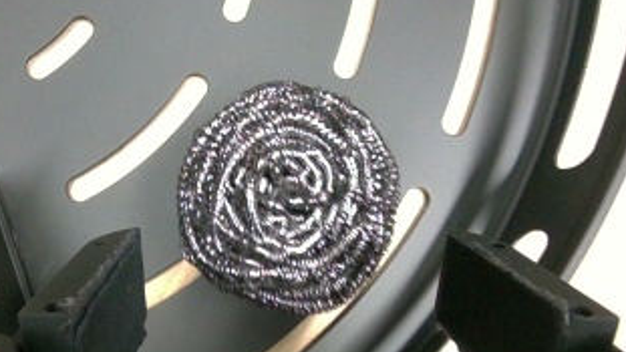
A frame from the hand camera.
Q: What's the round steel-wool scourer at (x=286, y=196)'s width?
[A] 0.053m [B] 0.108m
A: A
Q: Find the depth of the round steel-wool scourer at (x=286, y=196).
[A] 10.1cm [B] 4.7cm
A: A
